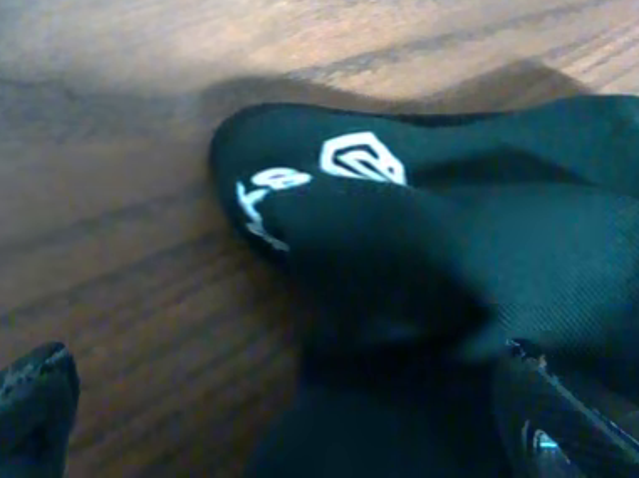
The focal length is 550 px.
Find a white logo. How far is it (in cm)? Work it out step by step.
Position in the image: (356, 156)
Edges: (322, 150), (397, 160)
Size in the image = sqrt((397 - 322)^2 + (160 - 150)^2) = 76 px
True size ≈ 1.7 cm
Depth = focal length * true size / size in the image = 550 * 1.7 / 76 = 12.3 cm
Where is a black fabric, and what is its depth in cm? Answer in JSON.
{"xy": [561, 227], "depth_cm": 10.3}
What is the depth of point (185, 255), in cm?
11.4
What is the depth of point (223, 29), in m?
0.128
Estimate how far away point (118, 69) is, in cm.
11.8
